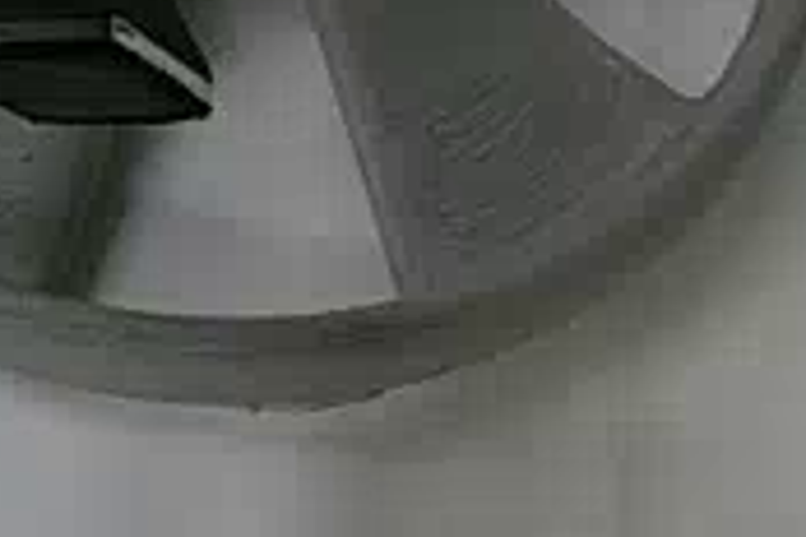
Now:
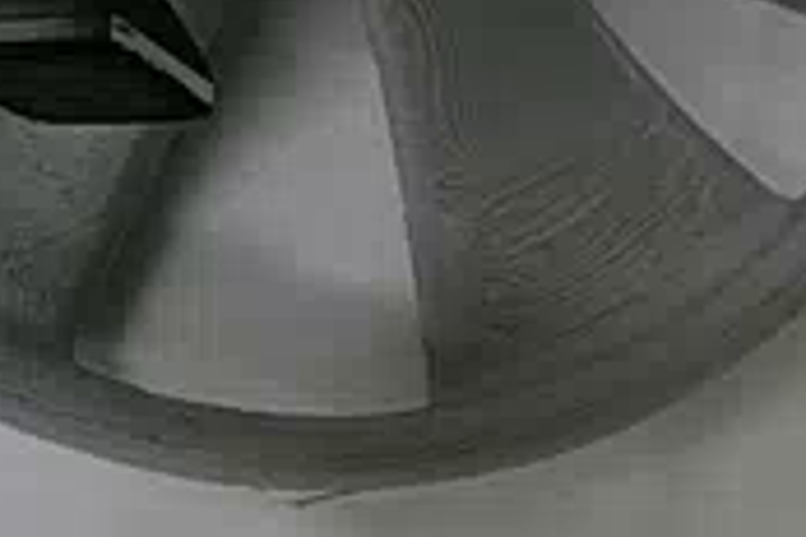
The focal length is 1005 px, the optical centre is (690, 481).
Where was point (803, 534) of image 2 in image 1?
[770, 415]
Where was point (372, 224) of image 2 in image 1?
[321, 173]
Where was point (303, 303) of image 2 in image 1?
[265, 252]
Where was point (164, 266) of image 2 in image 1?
[127, 234]
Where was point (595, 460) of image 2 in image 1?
[563, 370]
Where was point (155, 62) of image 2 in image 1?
on the gripper
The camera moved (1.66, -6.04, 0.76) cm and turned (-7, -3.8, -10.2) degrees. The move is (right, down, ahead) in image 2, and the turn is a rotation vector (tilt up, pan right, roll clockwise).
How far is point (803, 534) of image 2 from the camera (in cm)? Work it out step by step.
In image 1: (770, 415)
Lens distortion: small
With the camera's turn undone = (770, 415) rotated by (7, 3.8, 10.2) degrees = (861, 311)
Shift in y = 311 − 534 = -223 px
Pixels from centre = 311 − 481 = -170 px
Depth = (focal length × move down − pixels from centre × move ahead) / shift = (1005 × (-6.04) − (-170) × 0.76) / (-223) = (-6070.2 − (-129.2)) / (-223) = -5941 / (-223) = 26.6 cm
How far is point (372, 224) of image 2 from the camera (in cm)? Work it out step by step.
In image 1: (321, 173)
Lens distortion: small
With the camera's turn undone = (321, 173) rotated by (7, 3.8, 10.2) degrees = (451, -16)
Shift in y = -16 − 224 = -240 px
Pixels from centre = -16 − 481 = -497 px
Depth = (focal length × move down − pixels from centre × move ahead) / shift = (1005 × (-6.04) − (-497) × 0.76) / (-240) = (-6070.2 − (-377.72)) / (-240) = -5692.48 / (-240) = 23.7 cm
